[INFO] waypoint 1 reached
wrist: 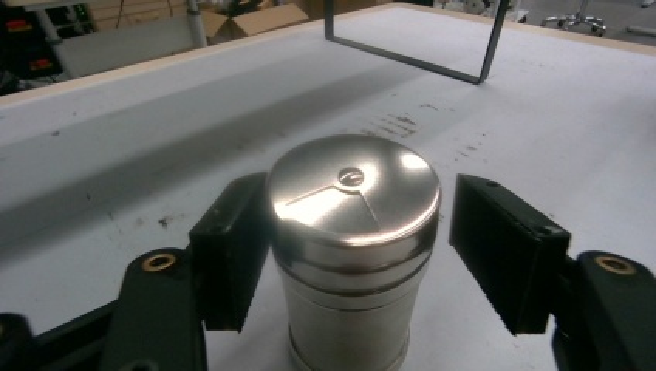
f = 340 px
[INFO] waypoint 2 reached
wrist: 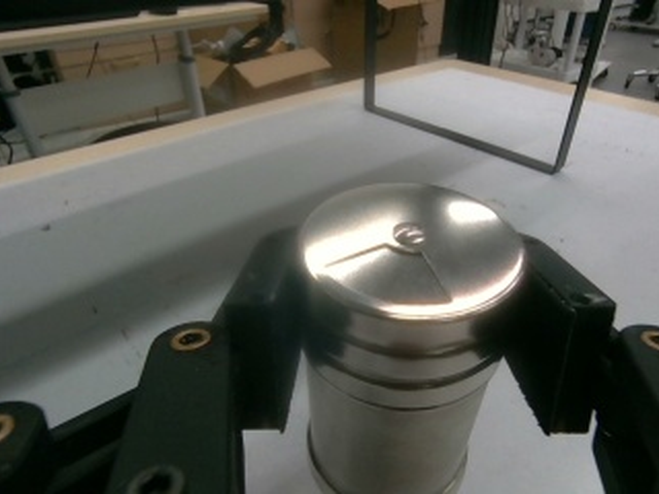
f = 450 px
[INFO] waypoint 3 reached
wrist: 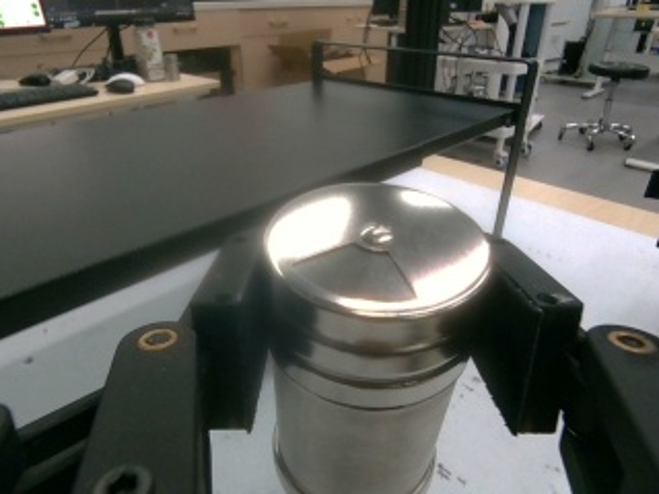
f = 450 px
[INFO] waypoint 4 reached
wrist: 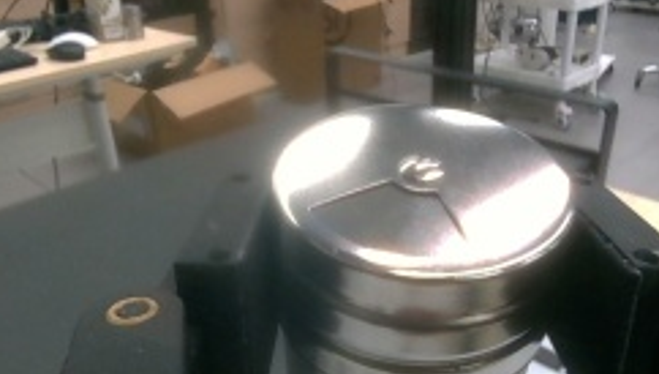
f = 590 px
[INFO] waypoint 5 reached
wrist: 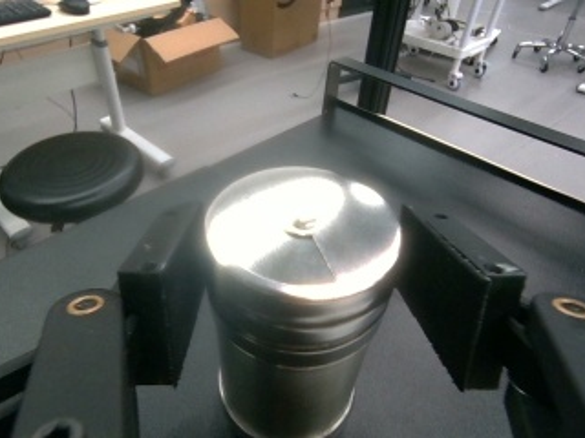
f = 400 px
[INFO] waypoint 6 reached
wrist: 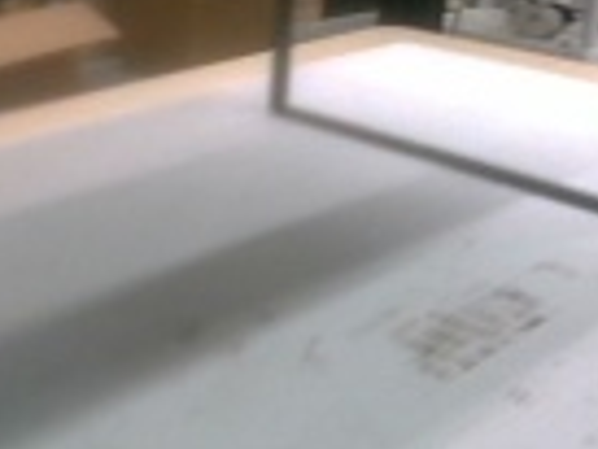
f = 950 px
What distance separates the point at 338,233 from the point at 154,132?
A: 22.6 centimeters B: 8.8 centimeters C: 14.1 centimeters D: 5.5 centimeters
C
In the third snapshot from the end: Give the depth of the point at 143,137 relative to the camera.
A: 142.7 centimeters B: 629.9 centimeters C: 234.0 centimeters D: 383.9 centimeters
C
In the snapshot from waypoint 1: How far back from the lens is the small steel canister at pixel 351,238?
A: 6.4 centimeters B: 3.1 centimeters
A
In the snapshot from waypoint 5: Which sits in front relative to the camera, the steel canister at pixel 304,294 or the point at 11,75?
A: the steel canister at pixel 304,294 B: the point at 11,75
A
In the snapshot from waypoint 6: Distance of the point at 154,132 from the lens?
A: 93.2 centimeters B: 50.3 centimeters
B
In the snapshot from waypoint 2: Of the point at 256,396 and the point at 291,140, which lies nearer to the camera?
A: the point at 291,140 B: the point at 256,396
B
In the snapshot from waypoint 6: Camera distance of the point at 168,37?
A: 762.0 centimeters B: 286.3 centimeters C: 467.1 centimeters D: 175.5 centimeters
B
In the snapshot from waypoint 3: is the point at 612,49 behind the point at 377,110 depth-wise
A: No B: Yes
B
